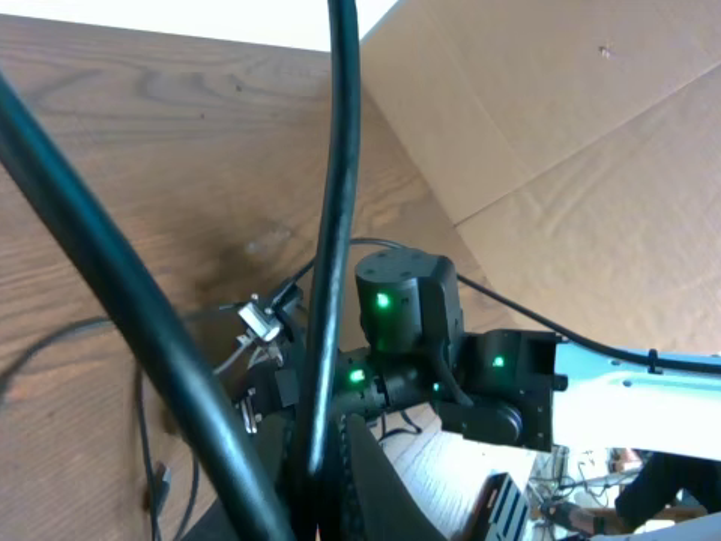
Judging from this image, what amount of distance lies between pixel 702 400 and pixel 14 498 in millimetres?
421

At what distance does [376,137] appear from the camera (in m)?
0.92

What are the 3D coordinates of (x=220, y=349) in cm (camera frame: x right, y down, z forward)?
(-13.5, 7.5, 45.8)

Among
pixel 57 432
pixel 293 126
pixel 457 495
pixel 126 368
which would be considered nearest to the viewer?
pixel 57 432

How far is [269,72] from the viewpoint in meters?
0.76

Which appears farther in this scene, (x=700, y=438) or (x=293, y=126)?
(x=293, y=126)

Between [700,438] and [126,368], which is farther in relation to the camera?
[126,368]

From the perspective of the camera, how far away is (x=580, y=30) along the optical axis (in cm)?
79.2

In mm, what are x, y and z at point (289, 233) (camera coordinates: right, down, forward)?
(-91, -46, 610)

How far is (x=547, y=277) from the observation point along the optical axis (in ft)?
3.04

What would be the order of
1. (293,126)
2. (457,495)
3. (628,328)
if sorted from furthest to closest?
(628,328)
(293,126)
(457,495)

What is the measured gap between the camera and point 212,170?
56.1 centimetres

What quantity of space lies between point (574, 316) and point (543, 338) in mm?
632

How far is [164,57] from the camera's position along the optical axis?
589 mm

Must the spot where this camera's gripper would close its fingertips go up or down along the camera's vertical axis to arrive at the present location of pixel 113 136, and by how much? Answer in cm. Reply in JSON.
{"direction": "up", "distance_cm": 17.2}

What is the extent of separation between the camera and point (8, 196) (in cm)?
37.2

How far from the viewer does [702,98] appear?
749 millimetres

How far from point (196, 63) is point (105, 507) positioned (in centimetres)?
53.6

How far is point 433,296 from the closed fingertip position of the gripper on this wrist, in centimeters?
24.1

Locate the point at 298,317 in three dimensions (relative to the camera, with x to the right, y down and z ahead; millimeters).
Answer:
(-53, 40, 409)

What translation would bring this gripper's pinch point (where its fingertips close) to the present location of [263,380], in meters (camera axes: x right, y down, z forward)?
(-0.065, 0.050, 0.270)

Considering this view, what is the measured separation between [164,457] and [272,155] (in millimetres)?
421

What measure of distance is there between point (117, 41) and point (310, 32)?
38.8cm

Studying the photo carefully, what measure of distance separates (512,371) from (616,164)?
62.3 cm

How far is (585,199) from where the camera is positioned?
859 mm

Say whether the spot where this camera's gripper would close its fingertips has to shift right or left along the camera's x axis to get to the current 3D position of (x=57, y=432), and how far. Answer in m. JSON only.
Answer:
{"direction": "left", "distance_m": 0.205}

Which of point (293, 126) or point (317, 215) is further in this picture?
point (293, 126)
